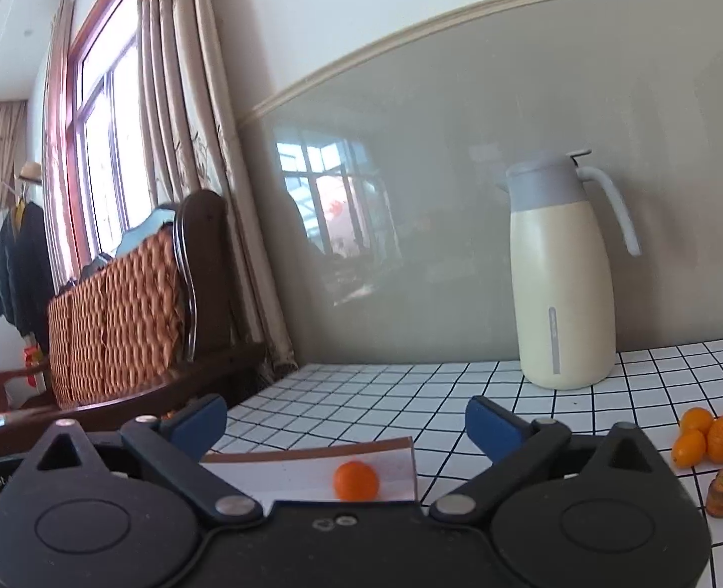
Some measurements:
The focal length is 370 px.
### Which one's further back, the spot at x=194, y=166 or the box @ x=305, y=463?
The spot at x=194, y=166.

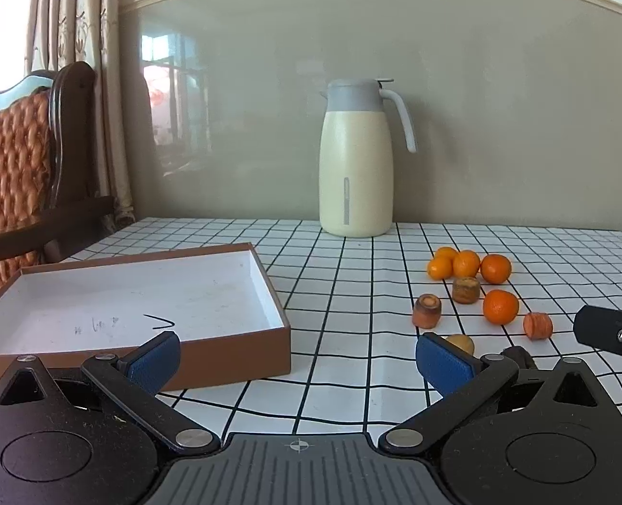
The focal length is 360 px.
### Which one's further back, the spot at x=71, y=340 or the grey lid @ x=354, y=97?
The grey lid @ x=354, y=97.

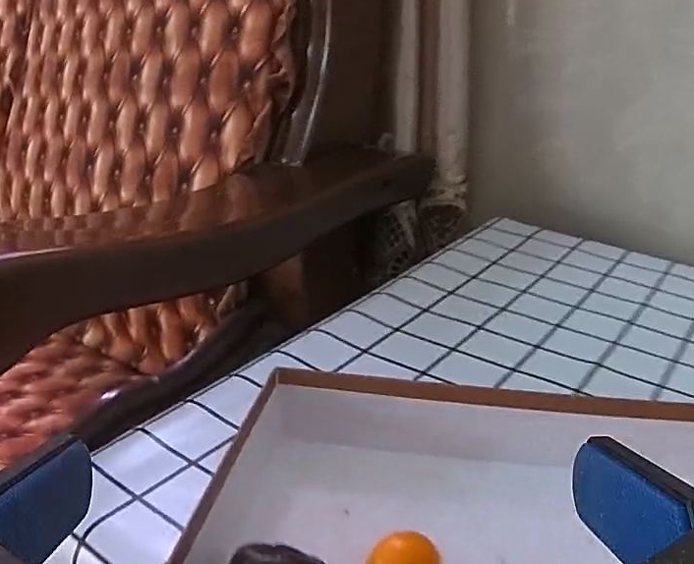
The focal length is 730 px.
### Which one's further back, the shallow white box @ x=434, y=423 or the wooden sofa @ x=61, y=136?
The wooden sofa.

